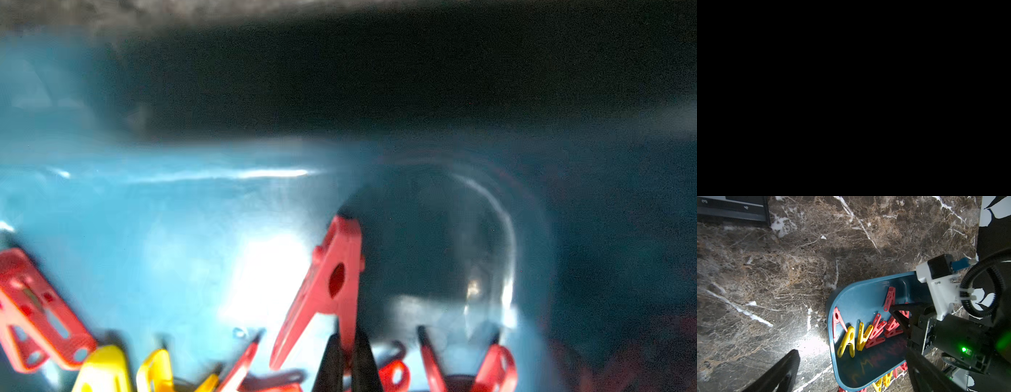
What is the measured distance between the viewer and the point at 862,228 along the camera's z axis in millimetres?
220

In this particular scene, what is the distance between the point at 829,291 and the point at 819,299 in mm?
22

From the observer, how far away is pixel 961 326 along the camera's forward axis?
0.154m

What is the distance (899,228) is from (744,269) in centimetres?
30.4

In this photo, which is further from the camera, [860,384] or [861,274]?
[861,274]

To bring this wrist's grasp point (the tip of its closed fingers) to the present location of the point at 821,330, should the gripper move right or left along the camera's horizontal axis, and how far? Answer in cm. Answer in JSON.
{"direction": "left", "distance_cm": 5.5}

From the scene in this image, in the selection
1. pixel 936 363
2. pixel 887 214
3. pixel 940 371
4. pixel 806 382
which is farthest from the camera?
pixel 936 363

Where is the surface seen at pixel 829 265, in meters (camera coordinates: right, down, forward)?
(-0.038, -0.043, 0.199)

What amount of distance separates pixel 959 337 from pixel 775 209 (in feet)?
1.001

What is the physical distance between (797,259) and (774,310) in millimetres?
82

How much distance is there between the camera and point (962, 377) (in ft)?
1.612

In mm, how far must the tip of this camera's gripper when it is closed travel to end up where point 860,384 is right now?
124

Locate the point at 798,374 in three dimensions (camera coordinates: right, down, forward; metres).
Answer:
(-0.094, 0.140, 0.196)

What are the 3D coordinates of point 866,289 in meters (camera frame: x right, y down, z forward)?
(0.033, -0.004, 0.236)

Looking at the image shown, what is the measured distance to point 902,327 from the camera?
226mm

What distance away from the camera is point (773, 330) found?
172 mm

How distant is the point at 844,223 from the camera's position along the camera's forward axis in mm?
202

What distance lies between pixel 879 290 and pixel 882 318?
0.213 ft

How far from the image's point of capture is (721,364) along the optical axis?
0.149 metres

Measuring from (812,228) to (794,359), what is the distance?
0.174 m

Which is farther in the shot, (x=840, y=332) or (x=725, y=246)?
(x=840, y=332)

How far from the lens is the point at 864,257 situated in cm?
22.9

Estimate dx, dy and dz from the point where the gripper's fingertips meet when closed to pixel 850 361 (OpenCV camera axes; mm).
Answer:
(-1, 79, 123)

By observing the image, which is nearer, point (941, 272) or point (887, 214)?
point (941, 272)

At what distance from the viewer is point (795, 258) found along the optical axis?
0.174 meters

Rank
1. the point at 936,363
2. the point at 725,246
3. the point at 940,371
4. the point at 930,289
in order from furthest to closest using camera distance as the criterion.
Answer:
1. the point at 936,363
2. the point at 930,289
3. the point at 725,246
4. the point at 940,371

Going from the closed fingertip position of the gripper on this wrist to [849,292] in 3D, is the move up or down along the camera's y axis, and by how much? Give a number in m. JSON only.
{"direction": "up", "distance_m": 0.049}
